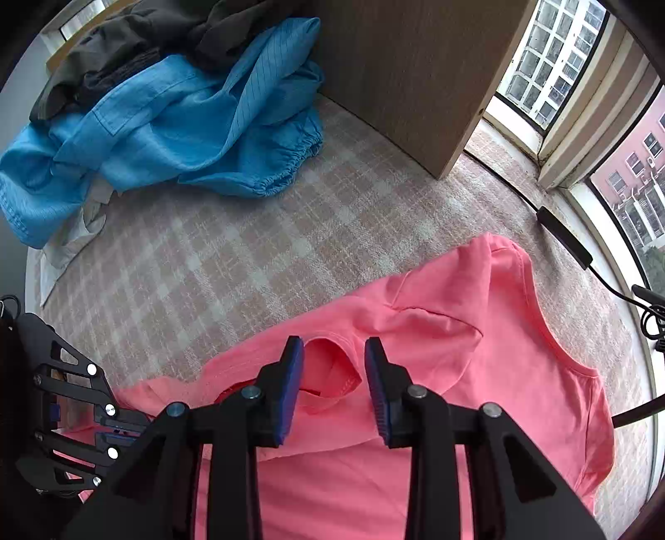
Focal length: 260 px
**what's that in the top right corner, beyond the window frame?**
buildings outside

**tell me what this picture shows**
a black two-jaw gripper is over a pink garment on a checked fabric surface, with a pile of blue and dark clothes at the upper left, a brown panel at the top and windows looking out on buildings at the right.

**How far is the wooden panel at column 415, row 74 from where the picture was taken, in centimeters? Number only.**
13.3

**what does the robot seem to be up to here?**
it seems to be handling clothes, with its gripper over a pink garment.

